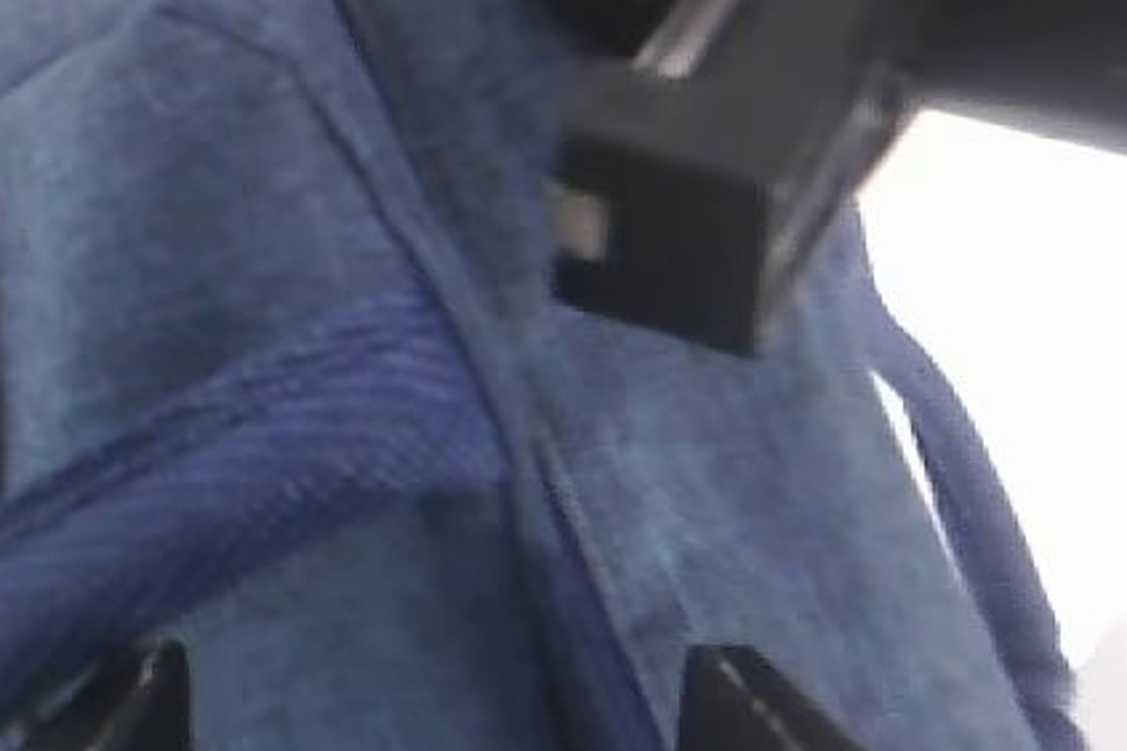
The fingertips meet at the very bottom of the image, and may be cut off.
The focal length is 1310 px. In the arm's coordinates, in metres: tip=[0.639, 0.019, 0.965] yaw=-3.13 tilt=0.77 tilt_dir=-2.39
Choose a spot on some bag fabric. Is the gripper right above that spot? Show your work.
Bag fabric: at (363, 603)
Going straight down, the gripper lands at: (394, 732)
Gap right in the picture ≈ -0.003 m
Gap up in the picture ≈ 0.012 m
Picture right, in the arm's axes = (cos(yaw), sin(yaw)) = (cos(-3.13), sin(-3.13)) = (-1.000, -0.012)
Picture up, in the arm's axes = (-sin(yaw), cos(yaw)) = (0.012, -1.000)
Move = gap right · picture right + gap up · picture up = -0.003 · (-1.000, -0.012) + 0.012 · (0.012, -1.000) = (0.003, -0.012) m
New position = tip + move = (0.639, 0.019) + (0.003, -0.012) = (0.642, 0.007) m
Length of the move = √(0.003² + (-0.012)²) = 0.012 m
Lined up (within 0.02 m)? 0.012 < 0.02, so yes
